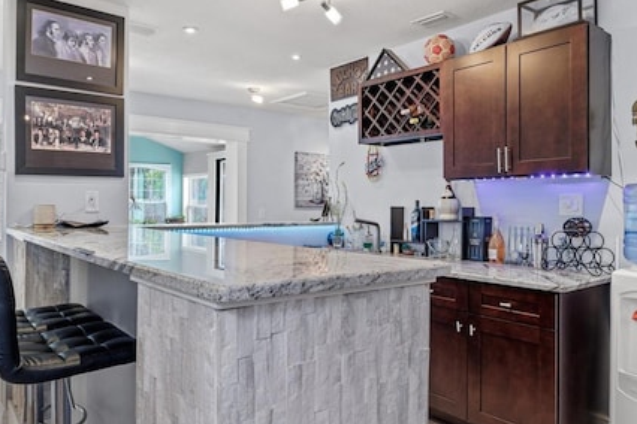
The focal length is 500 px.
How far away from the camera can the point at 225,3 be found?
3.13 meters

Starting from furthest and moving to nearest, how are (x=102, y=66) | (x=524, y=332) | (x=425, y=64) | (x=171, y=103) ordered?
1. (x=171, y=103)
2. (x=425, y=64)
3. (x=102, y=66)
4. (x=524, y=332)

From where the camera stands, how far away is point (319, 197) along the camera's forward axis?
7.27m

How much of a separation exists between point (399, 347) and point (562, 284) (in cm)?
146

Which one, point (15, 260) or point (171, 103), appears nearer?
point (15, 260)

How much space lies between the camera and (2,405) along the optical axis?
2699mm

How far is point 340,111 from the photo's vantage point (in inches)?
176

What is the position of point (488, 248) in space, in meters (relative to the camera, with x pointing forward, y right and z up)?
(3.30, 1.11, -0.24)

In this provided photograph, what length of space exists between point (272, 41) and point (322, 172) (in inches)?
138

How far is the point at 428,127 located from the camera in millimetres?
3446

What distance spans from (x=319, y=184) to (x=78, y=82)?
4530mm

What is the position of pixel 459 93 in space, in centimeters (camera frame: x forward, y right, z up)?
(315, 88, 75)

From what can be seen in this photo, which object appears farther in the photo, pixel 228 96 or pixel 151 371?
pixel 228 96

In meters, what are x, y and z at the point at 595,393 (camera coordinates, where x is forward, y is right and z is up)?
(2.60, 1.41, -0.92)

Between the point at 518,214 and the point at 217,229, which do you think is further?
the point at 217,229

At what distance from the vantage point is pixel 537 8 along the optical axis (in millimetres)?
2964

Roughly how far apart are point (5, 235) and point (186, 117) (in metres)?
3.33

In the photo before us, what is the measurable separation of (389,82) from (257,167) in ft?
10.5

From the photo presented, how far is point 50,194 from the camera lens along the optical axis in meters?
2.96

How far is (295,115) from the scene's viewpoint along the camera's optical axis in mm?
6961

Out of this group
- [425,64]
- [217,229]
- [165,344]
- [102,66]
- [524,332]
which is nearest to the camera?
[165,344]

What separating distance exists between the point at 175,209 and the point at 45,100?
7887 mm

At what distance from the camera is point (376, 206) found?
163 inches
